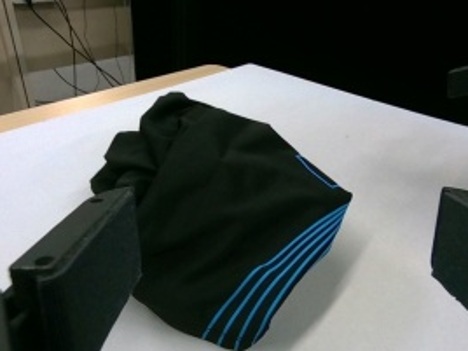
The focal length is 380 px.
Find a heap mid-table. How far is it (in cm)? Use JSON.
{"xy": [234, 224], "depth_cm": 22.4}
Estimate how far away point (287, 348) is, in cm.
22.4
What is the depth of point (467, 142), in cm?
49.4
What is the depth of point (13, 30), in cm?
147.3
